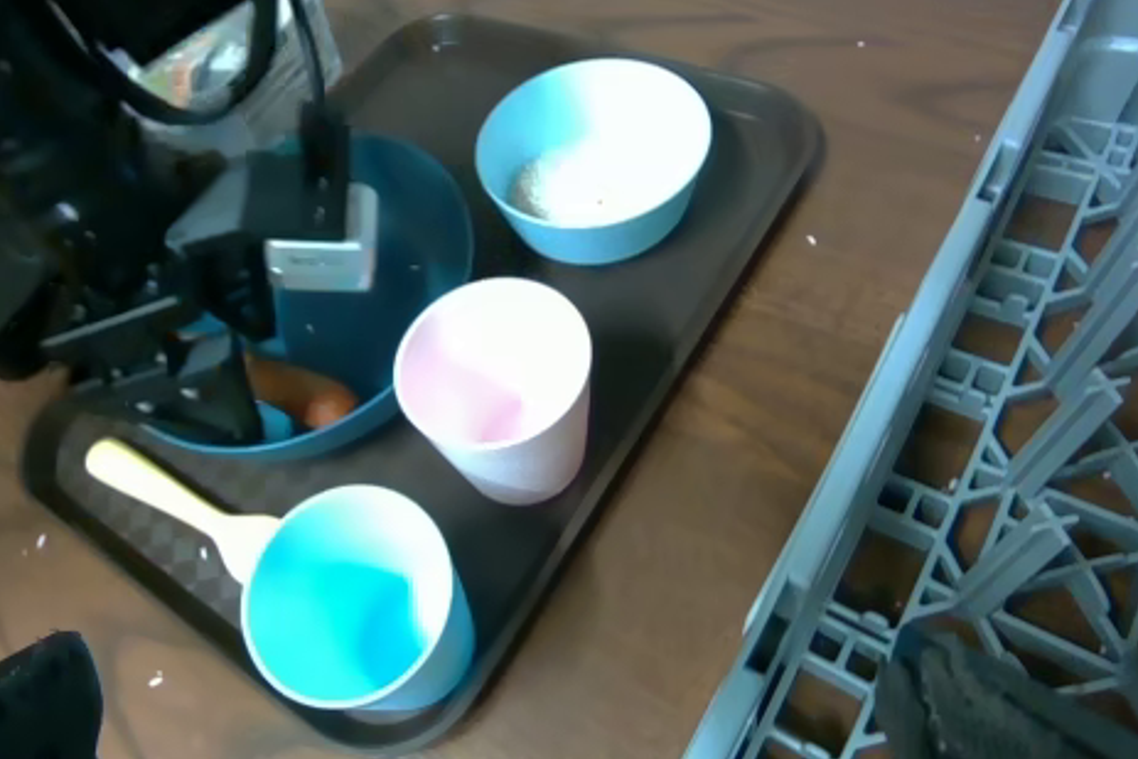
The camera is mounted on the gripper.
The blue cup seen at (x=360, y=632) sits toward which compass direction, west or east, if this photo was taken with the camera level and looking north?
west

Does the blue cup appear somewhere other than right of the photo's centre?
yes

